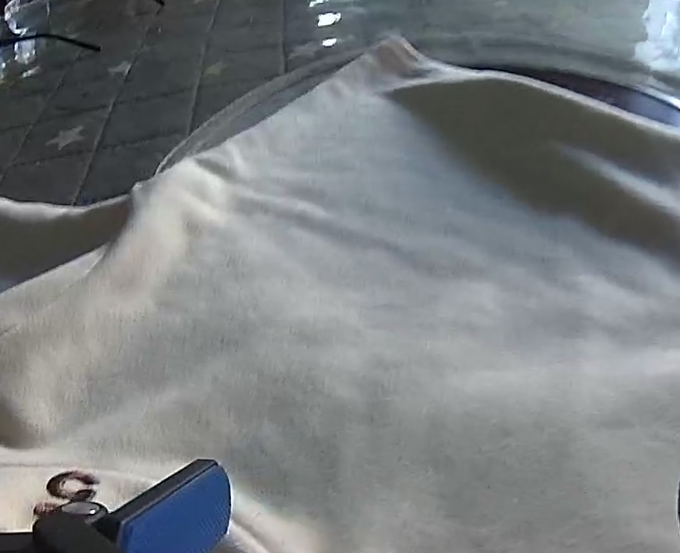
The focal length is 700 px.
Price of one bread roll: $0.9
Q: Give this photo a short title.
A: Pale cloth on a table
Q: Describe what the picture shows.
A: A rumpled off-white cloth is spread over a grey surface with a grid of lines and star shapes, with a blue-padded gripper finger at the bottom left.
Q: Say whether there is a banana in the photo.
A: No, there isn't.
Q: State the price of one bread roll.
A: One bread roll costs $0.9.
Q: What depth would a depth sensor at the camera report for the quilted grey table at pixel (230, 43)? Tell me briefly.
A: About 0.456 metres from the camera.
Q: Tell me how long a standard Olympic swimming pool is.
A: 50 metres
